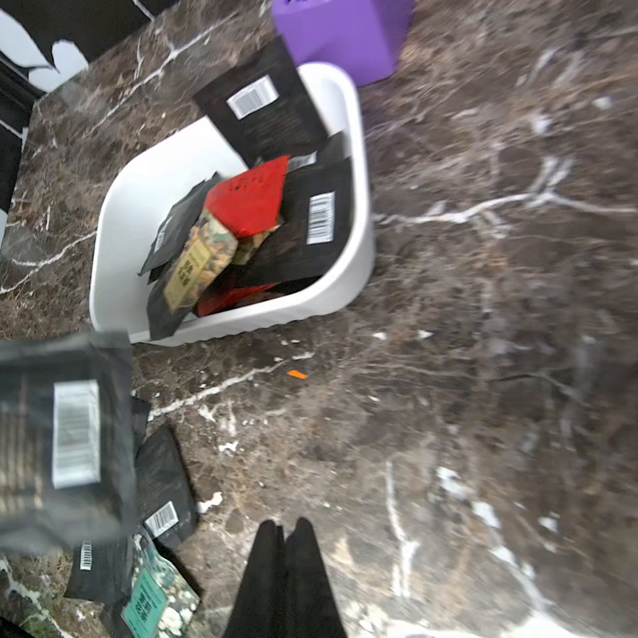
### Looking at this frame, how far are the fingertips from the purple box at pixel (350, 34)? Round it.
31 centimetres.

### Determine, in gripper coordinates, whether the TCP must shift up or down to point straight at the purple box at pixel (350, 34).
Up.

